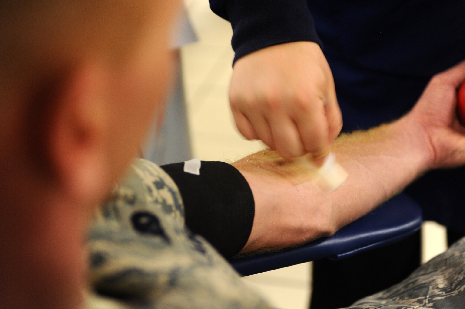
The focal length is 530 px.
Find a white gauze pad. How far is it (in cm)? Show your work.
Location: (327, 173)
Endpoints: (301, 157), (342, 183)
Apparent size = √((342 − 301)² + (183 − 157)²) = 49 px
Real size ≈ 6.5 cm
Depth = focal length × real size / apparent size = 530 × 6.5 / 49 = 70.3 cm
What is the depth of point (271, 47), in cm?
65.3
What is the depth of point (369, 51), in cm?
88.3
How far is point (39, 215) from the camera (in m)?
0.331
